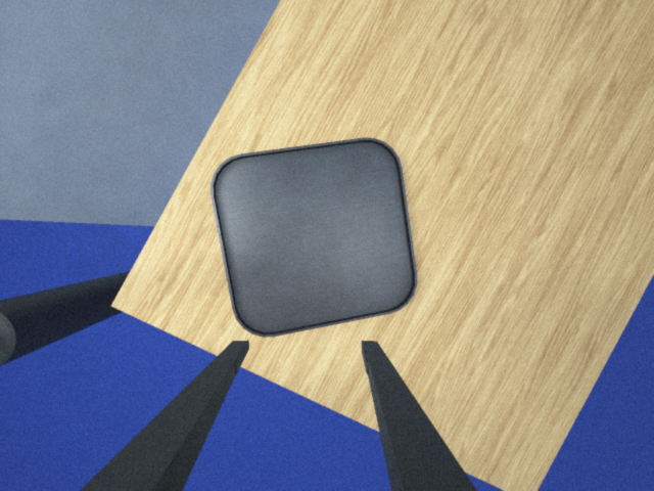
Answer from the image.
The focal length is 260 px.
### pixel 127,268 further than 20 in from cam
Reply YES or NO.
YES

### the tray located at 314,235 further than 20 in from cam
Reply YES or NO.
NO

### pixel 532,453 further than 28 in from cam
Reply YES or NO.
NO

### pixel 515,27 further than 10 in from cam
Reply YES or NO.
YES

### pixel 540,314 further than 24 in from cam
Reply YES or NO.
NO

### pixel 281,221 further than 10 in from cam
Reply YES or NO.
YES

